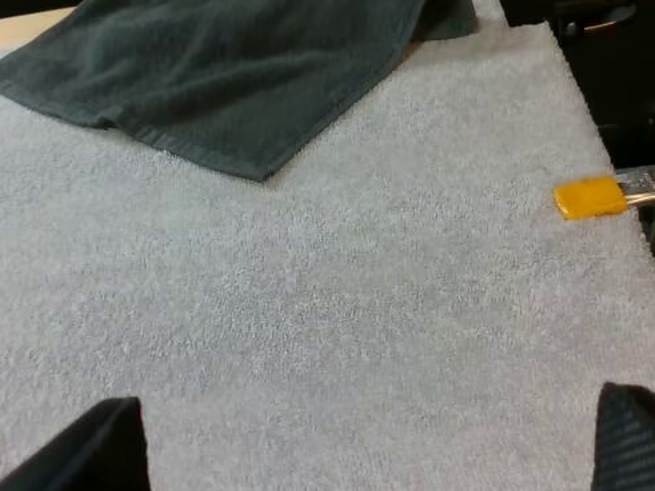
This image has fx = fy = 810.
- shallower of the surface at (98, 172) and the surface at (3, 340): The surface at (3, 340).
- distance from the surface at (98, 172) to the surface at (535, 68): 0.31 m.
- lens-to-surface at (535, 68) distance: 0.57 m.
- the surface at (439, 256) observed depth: 0.45 m.
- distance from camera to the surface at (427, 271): 0.44 m.
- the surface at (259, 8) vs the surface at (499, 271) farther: The surface at (259, 8).
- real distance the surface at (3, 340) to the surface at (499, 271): 0.27 m.
